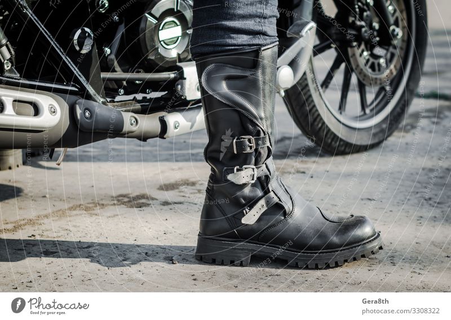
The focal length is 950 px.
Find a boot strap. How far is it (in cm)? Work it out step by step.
Position in the image: (244, 174)
Edge pixels: (222, 176), (269, 171)
Size in pixels = √((269 − 222)² + (176 − 171)²) = 47 px
Physical size ≈ 7.6 cm
Distance from the camera = focal length × physical size / size in pixels = 950 × 7.6 / 47 = 153.6 cm
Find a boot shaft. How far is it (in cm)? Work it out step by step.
Position in the image: (238, 107)
Edge pixels: (224, 182), (242, 51)
Size in pixels = √((242 − 224)² + (182 − 51)²) = 132 px
Physical size ≈ 21.6 cm
Distance from the camera = focal length × physical size / size in pixels = 950 × 21.6 / 132 = 155.5 cm
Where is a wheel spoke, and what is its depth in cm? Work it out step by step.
Position in the image: (345, 89)
Edge pixels: (341, 113), (348, 66)
Size in pixels = √((348 − 341)² + (113 − 66)²) = 48 px
Physical size ≈ 12.0 cm
Distance from the camera = focal length × physical size / size in pixels = 950 × 12.0 / 48 = 237.5 cm
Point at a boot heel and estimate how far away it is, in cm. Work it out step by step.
Position in the image: (221, 252)
Edge pixels: (197, 247), (250, 258)
Size in pixels = √((250 − 197)² + (258 − 247)²) = 54 px
Physical size ≈ 9.1 cm
Distance from the camera = focal length × physical size / size in pixels = 950 × 9.1 / 54 = 160.1 cm
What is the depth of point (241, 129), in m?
1.554
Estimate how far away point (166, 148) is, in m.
2.351
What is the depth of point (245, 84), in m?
1.547
